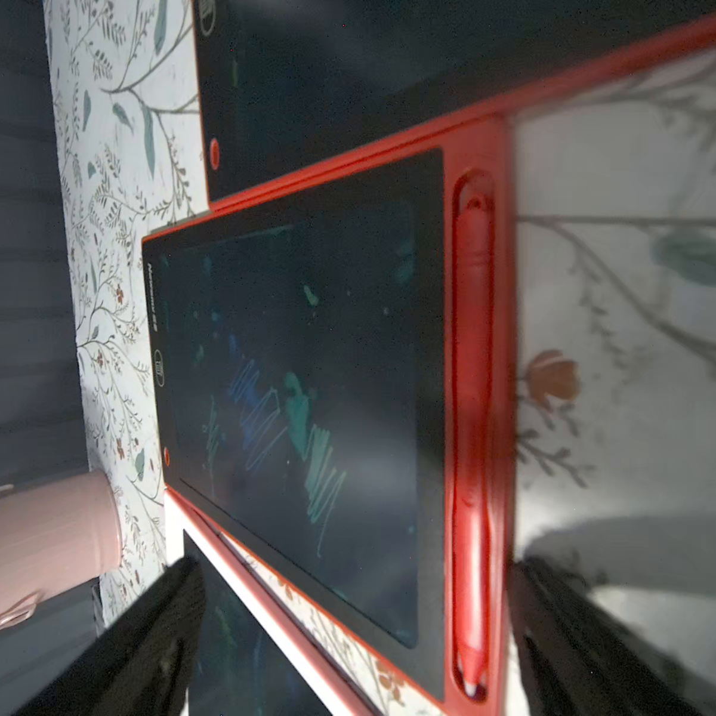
What left/right and up/down correction puts the red-framed writing tablet at (304, 373) dead ahead of the jaws (centimeters)?
Answer:
left 2.2cm and up 2.0cm
quick one: wrist camera frame, up or down for the fingers to point at the red stylus at (472, 404)
Answer:
up
Along the tool's pointing axis, how far past the tip is the red-framed writing tablet at (304, 373) (centimeters)?
Answer:
5.8cm
What's the straight-line gap from fingertip to the pink marker cup at (26, 552) (centimeters)?
Answer:
36.0cm
